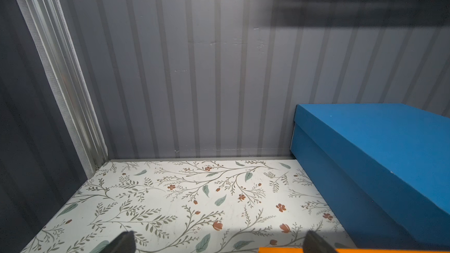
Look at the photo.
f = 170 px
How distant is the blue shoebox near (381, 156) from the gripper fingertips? 24.8 cm
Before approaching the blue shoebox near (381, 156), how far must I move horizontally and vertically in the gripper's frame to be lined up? right 21.1 cm / down 2.9 cm
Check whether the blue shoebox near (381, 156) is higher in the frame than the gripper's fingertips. yes
